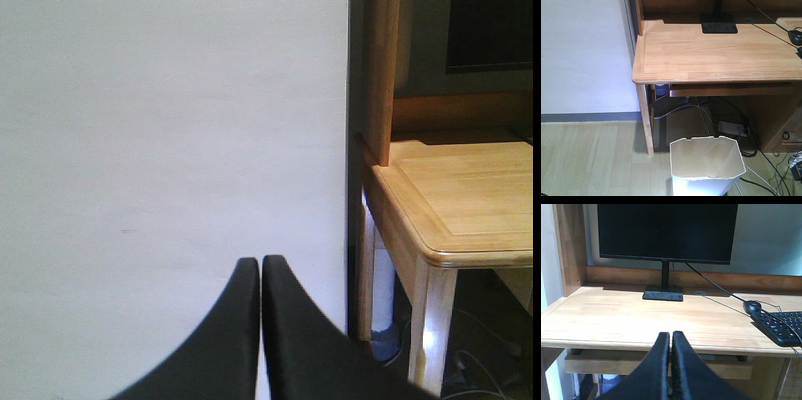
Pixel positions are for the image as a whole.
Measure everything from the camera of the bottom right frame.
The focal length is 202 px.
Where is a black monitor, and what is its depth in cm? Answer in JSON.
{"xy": [665, 230], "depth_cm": 78.7}
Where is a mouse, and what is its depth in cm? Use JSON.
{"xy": [751, 307], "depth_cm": 75.6}
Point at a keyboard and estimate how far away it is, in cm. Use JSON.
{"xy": [781, 326], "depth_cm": 61.2}
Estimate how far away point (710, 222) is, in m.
0.780
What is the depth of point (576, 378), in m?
1.016
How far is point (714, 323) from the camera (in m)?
0.668
